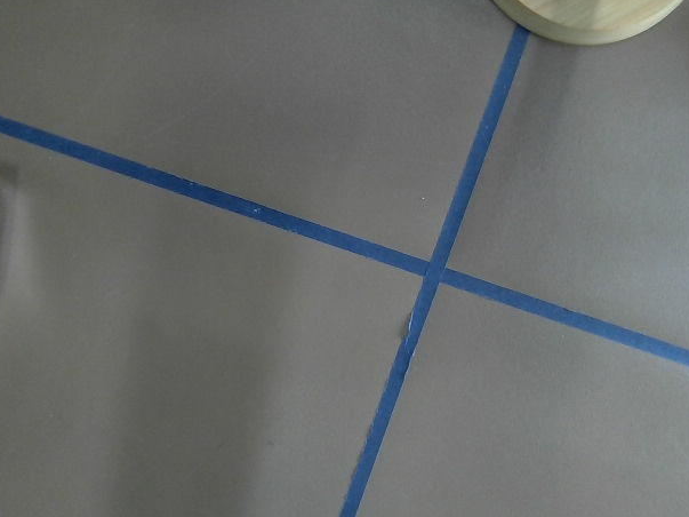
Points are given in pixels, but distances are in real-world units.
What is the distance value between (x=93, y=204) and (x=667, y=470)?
0.401 m

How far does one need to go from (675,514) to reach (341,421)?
0.225 metres

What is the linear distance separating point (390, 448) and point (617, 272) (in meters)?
0.181

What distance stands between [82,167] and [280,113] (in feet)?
0.414

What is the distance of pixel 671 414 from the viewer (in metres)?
0.337

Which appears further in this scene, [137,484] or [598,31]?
[137,484]

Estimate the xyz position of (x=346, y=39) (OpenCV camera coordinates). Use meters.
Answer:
(0.001, -0.132, 0.320)

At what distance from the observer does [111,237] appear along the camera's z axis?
1.073ft

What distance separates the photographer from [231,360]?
333mm

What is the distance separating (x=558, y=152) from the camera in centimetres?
32.6

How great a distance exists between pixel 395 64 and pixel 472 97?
51 millimetres

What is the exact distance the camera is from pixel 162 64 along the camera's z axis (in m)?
0.320

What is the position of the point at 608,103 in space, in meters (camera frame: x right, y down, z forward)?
(0.161, -0.095, 0.324)

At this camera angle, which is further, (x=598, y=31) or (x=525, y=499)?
(x=525, y=499)

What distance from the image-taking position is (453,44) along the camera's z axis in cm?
32.1

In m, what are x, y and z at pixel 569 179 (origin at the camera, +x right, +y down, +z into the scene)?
(0.139, -0.049, 0.327)

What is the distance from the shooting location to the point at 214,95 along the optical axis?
32.1 centimetres

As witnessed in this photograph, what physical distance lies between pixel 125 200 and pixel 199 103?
75 mm

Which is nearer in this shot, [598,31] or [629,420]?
[598,31]

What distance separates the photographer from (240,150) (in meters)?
0.324

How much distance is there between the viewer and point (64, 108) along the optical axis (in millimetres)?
321
